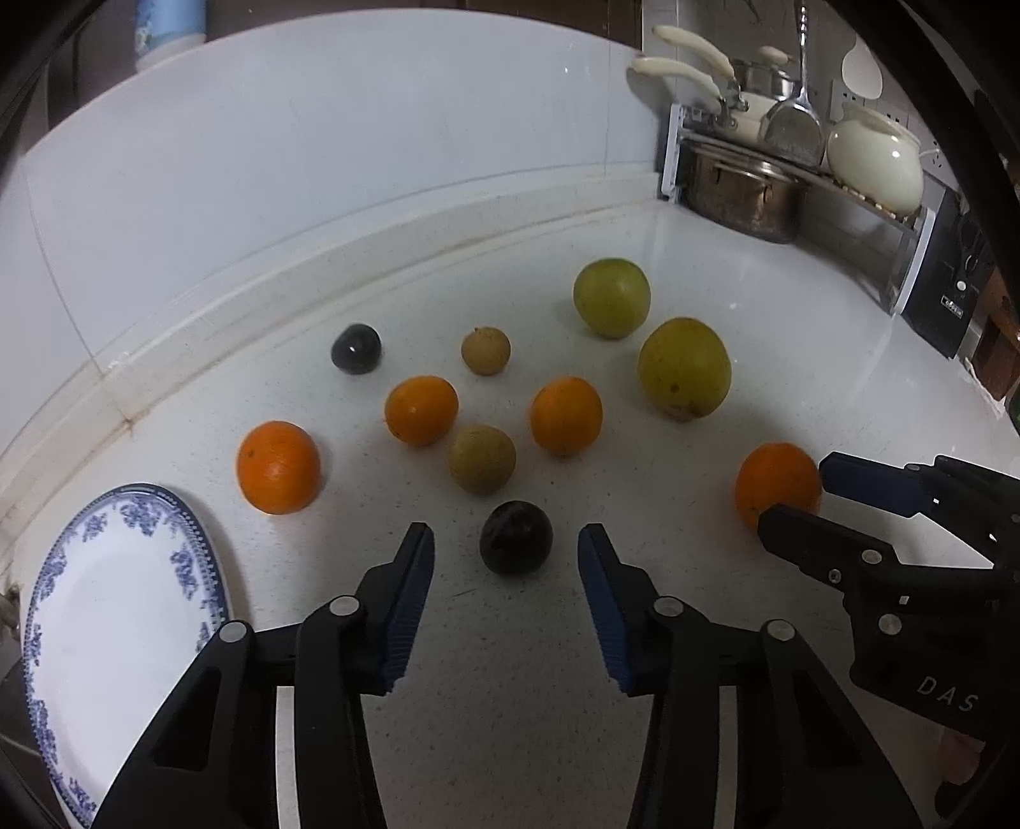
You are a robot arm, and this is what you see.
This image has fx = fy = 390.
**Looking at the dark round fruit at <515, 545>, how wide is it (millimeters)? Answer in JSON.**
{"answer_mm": 25}

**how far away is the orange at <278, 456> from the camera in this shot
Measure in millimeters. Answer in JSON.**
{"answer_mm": 139}

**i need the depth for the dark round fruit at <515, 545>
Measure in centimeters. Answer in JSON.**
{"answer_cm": 12.7}

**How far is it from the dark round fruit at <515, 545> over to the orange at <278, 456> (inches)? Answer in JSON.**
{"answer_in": 3.9}

